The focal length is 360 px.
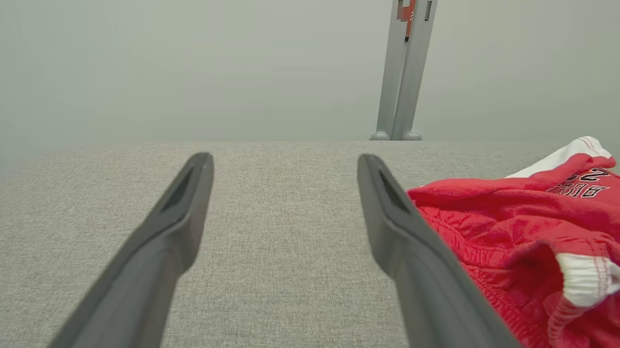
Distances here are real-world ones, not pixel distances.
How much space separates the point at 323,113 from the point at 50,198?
0.52 meters

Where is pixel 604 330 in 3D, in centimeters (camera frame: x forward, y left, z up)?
(20.0, -15.2, -8.1)

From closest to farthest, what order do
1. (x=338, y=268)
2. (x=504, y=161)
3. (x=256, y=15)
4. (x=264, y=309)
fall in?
(x=264, y=309) → (x=338, y=268) → (x=504, y=161) → (x=256, y=15)

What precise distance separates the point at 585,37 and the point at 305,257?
74.6cm

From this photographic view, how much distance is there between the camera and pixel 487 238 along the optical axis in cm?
27.0

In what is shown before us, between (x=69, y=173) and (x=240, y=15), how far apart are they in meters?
0.41

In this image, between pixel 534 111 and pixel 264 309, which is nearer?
pixel 264 309

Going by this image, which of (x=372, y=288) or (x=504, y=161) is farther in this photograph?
(x=504, y=161)

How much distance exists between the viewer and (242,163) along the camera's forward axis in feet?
1.28

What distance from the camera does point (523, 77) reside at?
0.73 m

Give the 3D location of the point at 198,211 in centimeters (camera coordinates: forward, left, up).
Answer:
(8.7, 2.7, -0.9)

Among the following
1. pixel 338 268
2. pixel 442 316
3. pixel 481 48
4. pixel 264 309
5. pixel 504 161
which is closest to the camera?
pixel 442 316

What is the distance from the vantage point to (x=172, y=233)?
0.07m

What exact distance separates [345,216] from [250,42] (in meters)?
0.47

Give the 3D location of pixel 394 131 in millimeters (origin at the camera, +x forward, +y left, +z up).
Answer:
(777, -177, 91)

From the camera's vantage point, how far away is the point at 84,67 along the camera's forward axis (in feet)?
2.14

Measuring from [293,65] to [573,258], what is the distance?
0.58 metres

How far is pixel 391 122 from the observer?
770 mm

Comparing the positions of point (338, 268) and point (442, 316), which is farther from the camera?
point (338, 268)

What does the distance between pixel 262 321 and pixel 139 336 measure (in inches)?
7.06

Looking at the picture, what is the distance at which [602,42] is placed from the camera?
2.312 ft

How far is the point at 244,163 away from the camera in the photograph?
38.9 cm

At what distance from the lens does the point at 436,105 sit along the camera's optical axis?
29.65 inches
